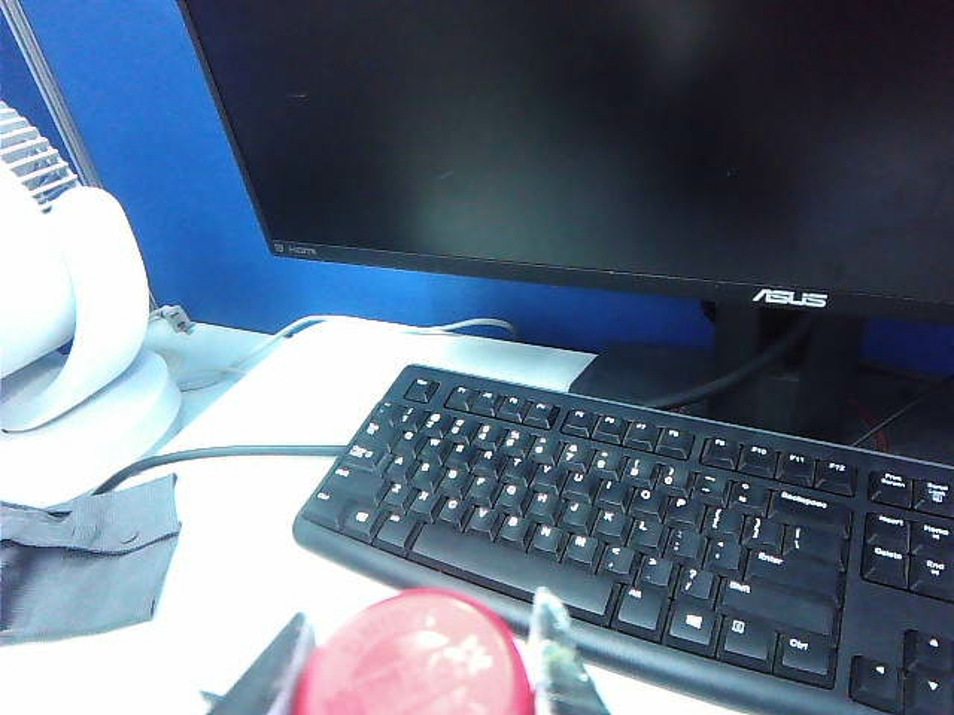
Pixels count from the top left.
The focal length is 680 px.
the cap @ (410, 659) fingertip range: 0.8 cm
